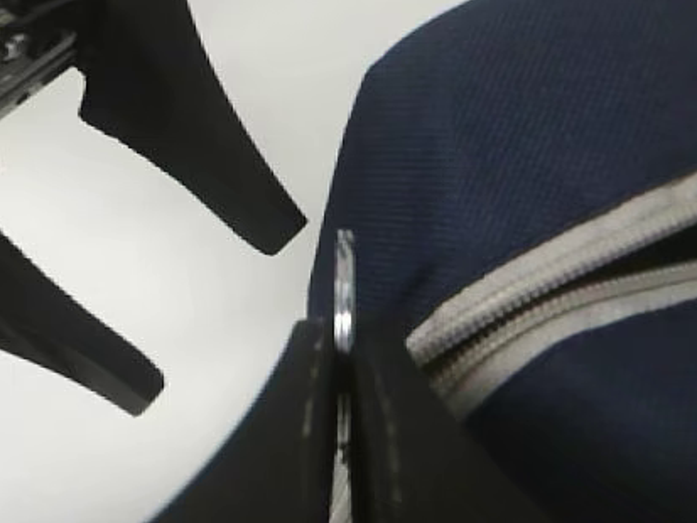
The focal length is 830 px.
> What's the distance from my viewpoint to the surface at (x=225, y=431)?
38.5 cm
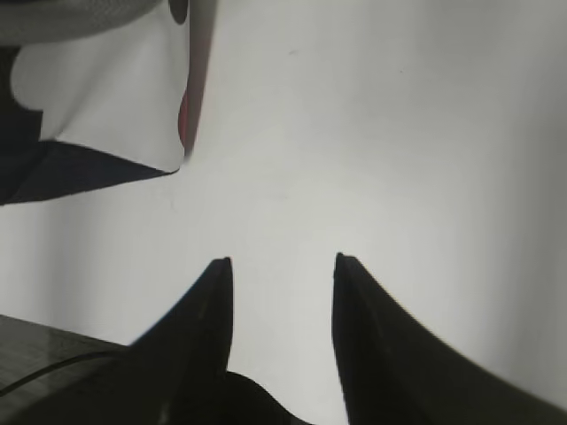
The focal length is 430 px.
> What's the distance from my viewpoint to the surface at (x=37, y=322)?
37.5 cm
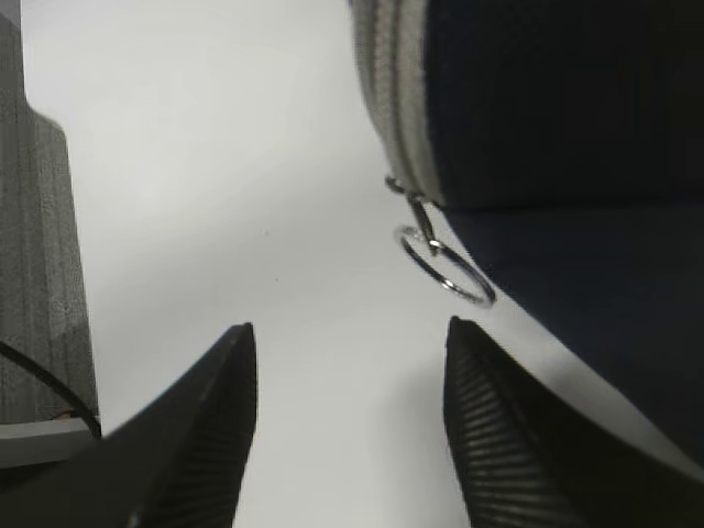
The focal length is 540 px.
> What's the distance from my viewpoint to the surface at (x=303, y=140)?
26.1 cm
